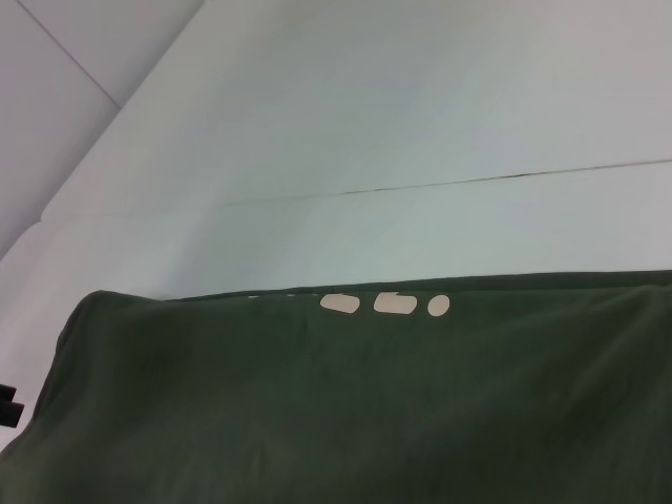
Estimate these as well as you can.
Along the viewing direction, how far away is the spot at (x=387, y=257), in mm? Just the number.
437

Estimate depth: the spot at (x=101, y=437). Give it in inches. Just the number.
17.2

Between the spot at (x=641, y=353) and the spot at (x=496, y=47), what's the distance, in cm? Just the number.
34.6

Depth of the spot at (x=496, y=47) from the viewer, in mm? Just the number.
533

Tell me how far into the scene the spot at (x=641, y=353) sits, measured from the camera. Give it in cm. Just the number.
26.0

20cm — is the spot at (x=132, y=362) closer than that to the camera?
No

